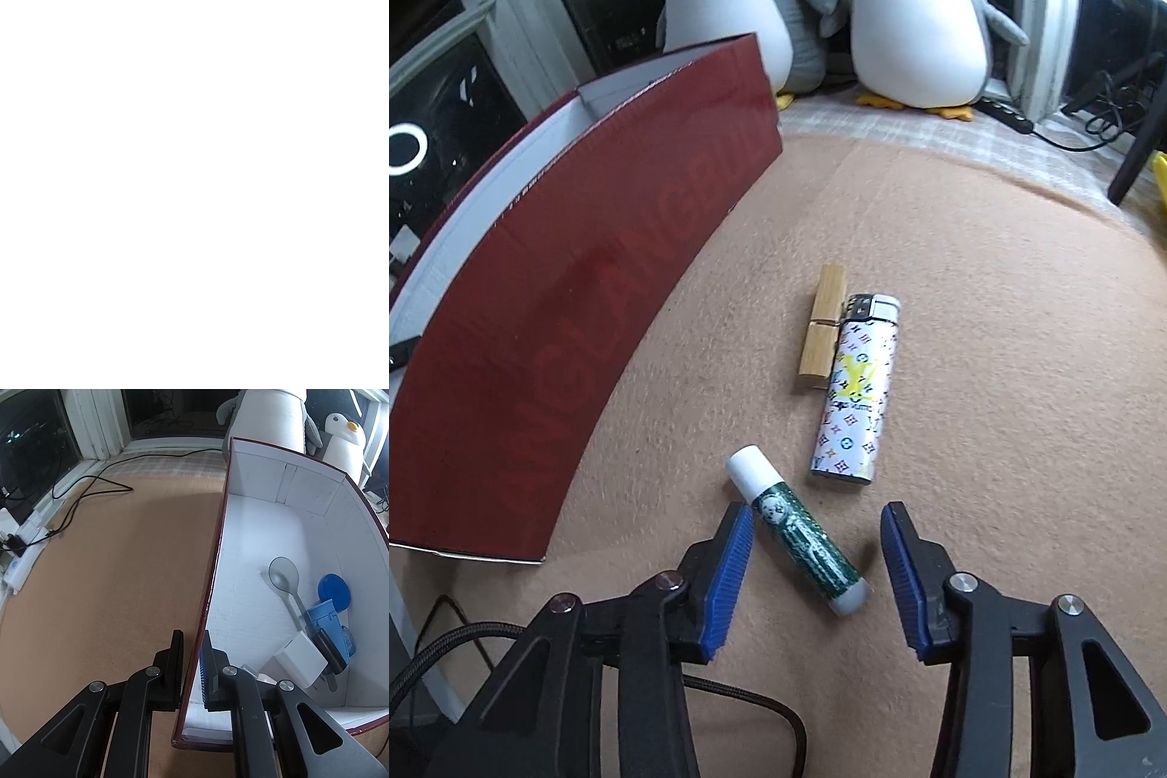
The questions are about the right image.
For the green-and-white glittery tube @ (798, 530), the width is 0.6 in.
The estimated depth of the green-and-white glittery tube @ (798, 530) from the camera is 4.7 in.
